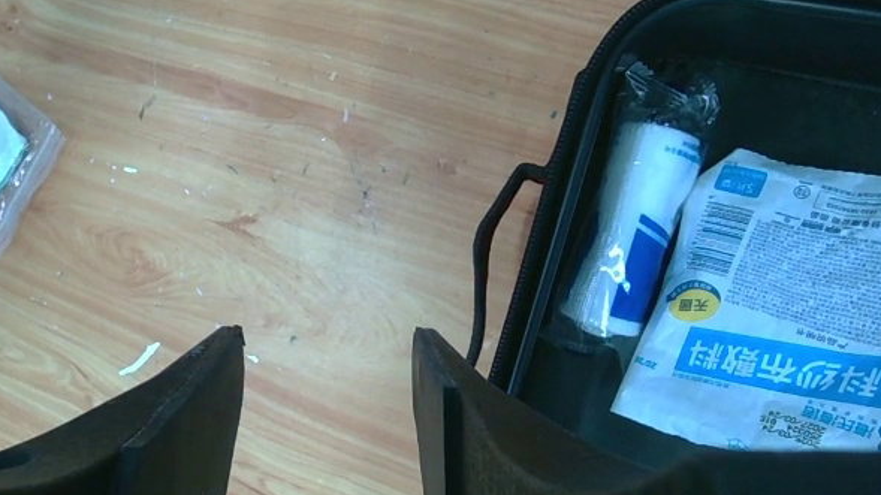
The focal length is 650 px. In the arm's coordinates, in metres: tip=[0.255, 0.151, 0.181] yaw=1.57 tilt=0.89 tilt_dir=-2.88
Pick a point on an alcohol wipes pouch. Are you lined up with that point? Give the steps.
Alcohol wipes pouch: at (817, 320)
Spot straight below the gripper: (448, 292)
Offset right in the image ~ 0.134 m
Offset up in the image ~ -0.003 m
Image right, in the arm's axes = (cos(yaw), sin(yaw)) = (cos(1.57), sin(1.57)) = (0.001, 1.000)
Image up, in the arm's axes = (-sin(yaw), cos(yaw)) = (-1.000, 0.001)
Move = offset right * image right + offset up * image up = 0.134 * (0.001, 1.000) + (-0.003) * (-1.000, 0.001) = (0.003, 0.134) m
Target = tip + move = (0.255, 0.151) + (0.003, 0.134) = (0.258, 0.285) m
Length of the move = sqrt(0.003**2 + 0.134**2) = 0.134 m
Lined up (within 0.02 m)? 0.134 >= 0.02, so no
